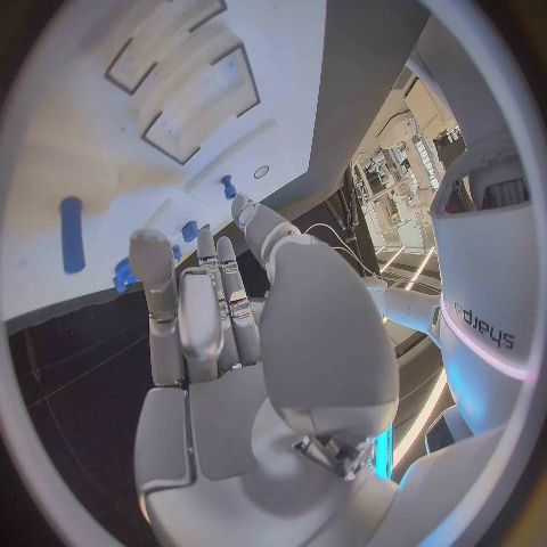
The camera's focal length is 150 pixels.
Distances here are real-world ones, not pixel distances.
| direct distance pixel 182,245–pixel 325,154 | 29.2 centimetres |
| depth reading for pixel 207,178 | 14.6 centimetres |
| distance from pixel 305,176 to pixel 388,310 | 40.4 centimetres |
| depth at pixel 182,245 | 25.4 centimetres |
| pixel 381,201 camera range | 271.6 centimetres |
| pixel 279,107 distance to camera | 10.9 centimetres |
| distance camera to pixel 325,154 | 23.9 centimetres |
